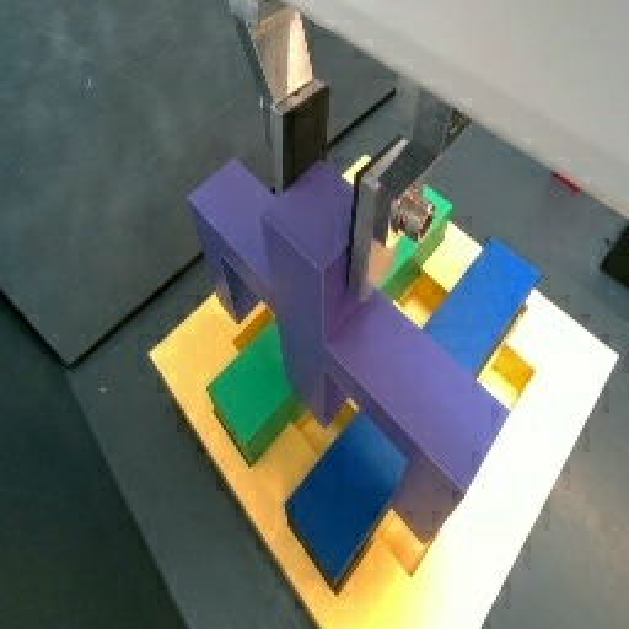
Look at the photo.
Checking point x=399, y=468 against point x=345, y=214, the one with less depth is point x=345, y=214.
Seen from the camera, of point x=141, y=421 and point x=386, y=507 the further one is point x=141, y=421.
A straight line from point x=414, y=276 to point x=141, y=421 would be twenty-three centimetres long.
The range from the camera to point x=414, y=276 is thirty centimetres.
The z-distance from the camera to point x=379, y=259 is thirteen centimetres.
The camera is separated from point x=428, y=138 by eleven centimetres.
